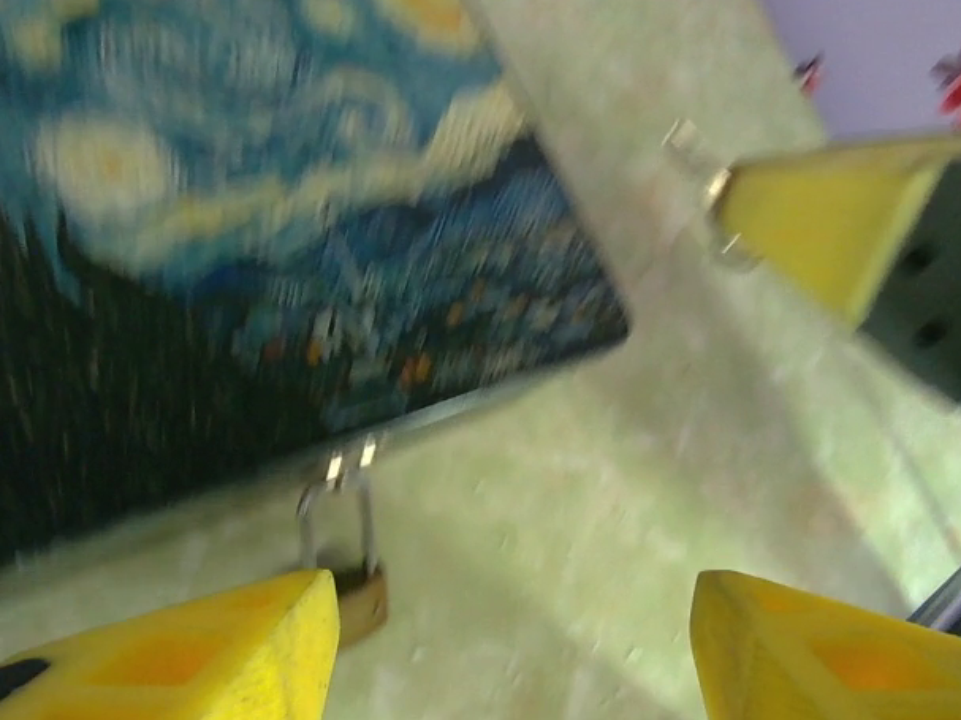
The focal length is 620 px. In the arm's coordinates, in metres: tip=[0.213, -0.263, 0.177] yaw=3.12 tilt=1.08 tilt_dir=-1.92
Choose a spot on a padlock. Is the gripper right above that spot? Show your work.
Padlock: pixel (357, 579)
Spot straight below the gripper: (355, 608)
Error right in the picture ~ 0.019 m
Error up in the picture ~ 0.016 m
Picture right, in the arm's axes = (cos(yaw), sin(yaw)) = (cos(3.12), sin(3.12)) = (-1.000, 0.022)
Picture up, in the arm's axes = (-sin(yaw), cos(yaw)) = (-0.022, -1.000)
Move = error right * picture right + error up * picture up = 0.019 * (-1.000, 0.022) + 0.016 * (-0.022, -1.000) = (-0.019, -0.016) m
Goal = tip + move = (0.213, -0.263) + (-0.019, -0.016) = (0.194, -0.279) m
Distance to move = sqrt((-0.019)**2 + (-0.016)**2) = 0.025 m
Lined up (within 0.02 m)? 0.025 >= 0.02, so no
